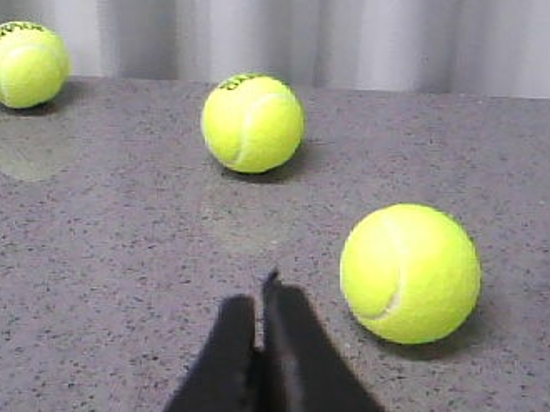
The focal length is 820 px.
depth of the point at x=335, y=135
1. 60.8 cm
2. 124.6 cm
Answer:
1
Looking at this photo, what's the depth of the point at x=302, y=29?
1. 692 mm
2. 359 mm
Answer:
1
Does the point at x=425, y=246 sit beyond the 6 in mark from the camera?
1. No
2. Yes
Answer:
2
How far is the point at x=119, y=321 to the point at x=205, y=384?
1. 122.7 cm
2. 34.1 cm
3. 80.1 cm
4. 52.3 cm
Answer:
2
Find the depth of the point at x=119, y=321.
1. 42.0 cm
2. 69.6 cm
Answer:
1
